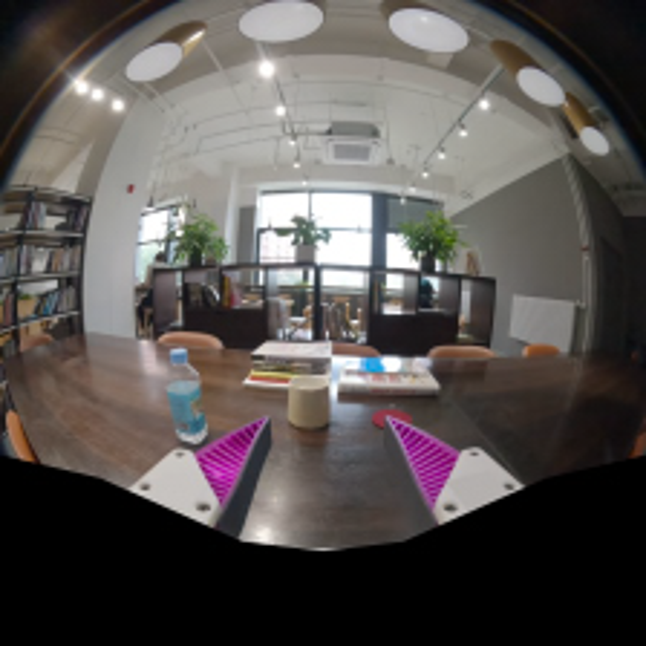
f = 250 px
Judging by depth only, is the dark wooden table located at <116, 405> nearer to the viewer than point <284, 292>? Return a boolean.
True

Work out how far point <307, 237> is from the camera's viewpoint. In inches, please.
Around 80.2 in.

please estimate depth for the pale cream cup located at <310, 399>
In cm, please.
The camera is 46.4 cm from the pale cream cup located at <310, 399>.

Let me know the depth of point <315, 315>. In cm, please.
Maybe 179.5 cm.

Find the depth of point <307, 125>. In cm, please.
Depth: 361.8 cm.

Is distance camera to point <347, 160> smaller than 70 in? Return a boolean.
False

